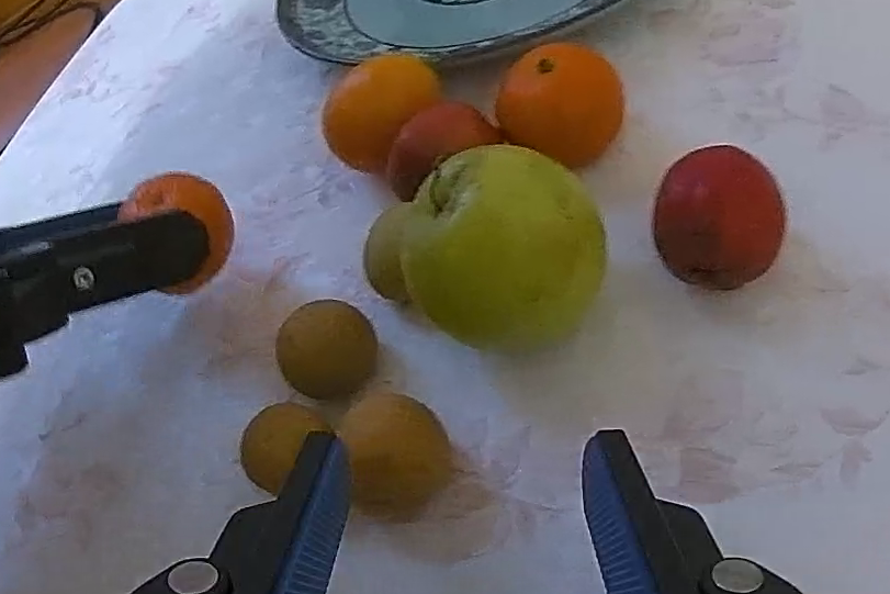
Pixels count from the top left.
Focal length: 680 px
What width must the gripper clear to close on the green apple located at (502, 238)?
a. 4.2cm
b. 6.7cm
a

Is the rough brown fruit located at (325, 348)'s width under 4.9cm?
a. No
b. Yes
b

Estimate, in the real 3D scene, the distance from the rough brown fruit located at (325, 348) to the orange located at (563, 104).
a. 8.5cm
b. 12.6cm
a

